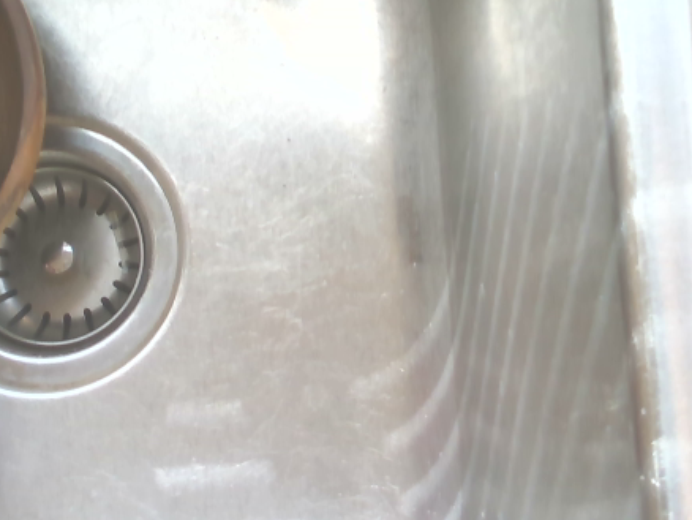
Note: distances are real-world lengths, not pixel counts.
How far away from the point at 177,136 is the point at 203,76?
0.027 metres

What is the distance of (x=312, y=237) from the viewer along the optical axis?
387 mm

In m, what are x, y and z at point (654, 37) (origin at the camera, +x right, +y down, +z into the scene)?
(0.068, -0.049, 0.216)

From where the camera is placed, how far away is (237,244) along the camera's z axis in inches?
15.15

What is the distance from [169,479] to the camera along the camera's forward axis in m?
0.380

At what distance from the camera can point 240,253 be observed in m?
0.385

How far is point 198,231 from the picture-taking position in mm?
384

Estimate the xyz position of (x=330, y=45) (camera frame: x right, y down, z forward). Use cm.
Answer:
(-0.6, -8.8, 38.9)

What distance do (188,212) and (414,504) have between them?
0.148 meters

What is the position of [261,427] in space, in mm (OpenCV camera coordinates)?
(-34, 67, 383)

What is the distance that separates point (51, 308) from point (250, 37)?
0.137 metres

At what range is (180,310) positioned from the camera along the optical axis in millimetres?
382

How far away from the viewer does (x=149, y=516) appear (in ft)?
1.243

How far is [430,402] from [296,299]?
6.8cm

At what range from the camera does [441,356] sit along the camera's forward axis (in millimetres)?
389

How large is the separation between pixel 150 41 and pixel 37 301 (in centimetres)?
11.5

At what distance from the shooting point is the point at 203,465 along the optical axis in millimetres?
381

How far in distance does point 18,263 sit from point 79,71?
82 mm
